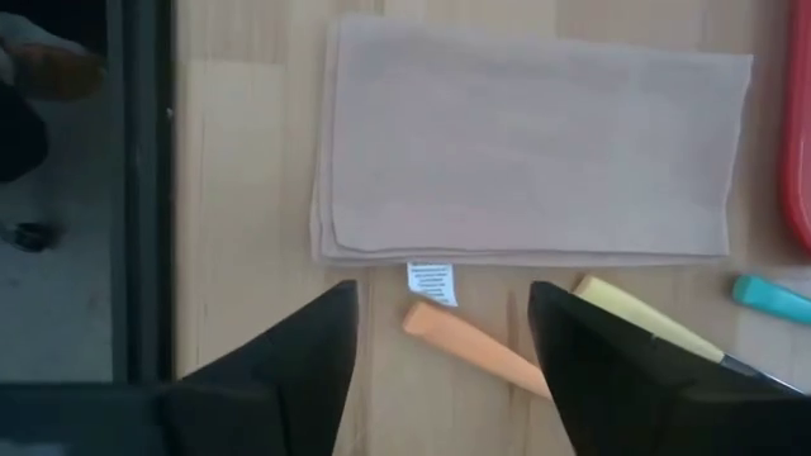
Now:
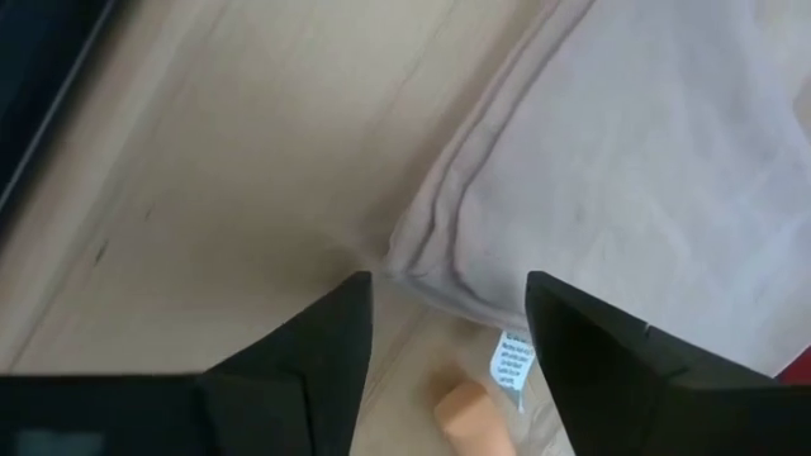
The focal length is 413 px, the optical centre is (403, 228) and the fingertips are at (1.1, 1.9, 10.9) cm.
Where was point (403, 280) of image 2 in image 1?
[318, 259]
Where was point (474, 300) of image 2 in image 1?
[367, 253]
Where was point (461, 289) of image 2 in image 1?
[353, 251]
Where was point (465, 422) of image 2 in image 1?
[416, 323]
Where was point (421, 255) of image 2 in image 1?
[325, 246]
